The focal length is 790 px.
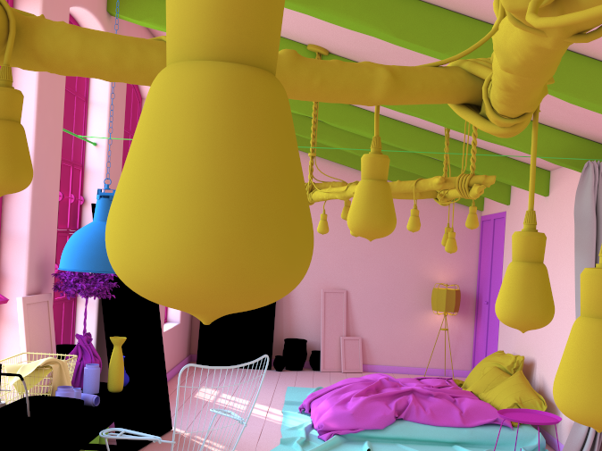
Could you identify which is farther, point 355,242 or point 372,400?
point 355,242

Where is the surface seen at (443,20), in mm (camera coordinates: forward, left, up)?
(4858, -870, 1246)

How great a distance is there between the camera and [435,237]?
41.1 feet

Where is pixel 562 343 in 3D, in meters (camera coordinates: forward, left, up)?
(7.96, -2.67, -1.20)

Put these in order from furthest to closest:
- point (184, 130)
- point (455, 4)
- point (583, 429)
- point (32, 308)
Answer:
point (583, 429)
point (32, 308)
point (455, 4)
point (184, 130)

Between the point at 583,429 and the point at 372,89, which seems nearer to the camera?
the point at 372,89

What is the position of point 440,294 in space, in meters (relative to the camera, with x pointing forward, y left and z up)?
(12.00, -2.13, -1.05)

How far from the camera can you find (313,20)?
608cm

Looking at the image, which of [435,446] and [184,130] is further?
[435,446]

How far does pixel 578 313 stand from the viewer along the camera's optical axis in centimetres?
661

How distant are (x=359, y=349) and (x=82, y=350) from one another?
7.21m

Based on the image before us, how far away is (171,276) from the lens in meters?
0.35

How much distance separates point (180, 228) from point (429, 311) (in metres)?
12.4

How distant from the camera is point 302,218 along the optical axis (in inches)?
14.7

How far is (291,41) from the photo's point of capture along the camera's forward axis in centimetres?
692

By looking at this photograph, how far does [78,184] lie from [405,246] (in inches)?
258

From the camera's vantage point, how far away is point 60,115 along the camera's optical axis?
5905 mm

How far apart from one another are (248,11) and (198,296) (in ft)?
0.44

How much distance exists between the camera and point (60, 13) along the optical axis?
5.80 meters

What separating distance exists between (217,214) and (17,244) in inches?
213

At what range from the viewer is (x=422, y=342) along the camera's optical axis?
40.9ft

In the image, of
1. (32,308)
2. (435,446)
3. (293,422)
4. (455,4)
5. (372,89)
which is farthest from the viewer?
(293,422)

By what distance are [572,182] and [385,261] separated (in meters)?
4.83
